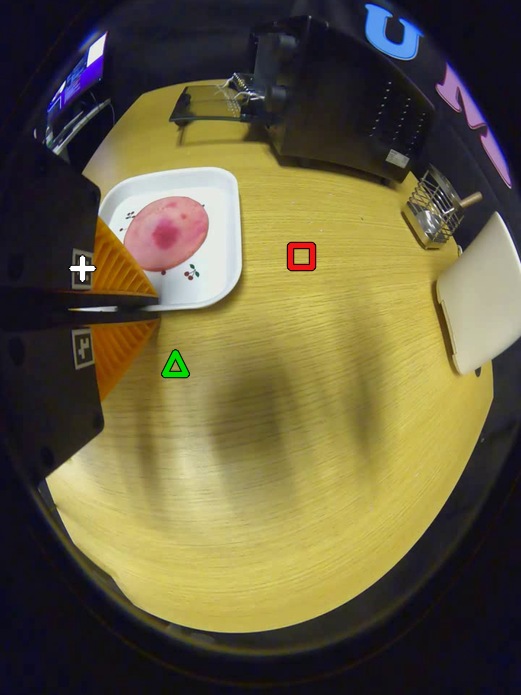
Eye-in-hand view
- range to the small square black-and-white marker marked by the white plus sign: 5.4 cm
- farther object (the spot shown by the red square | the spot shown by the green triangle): the spot shown by the red square
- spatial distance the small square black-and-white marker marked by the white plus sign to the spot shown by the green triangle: 10.2 cm
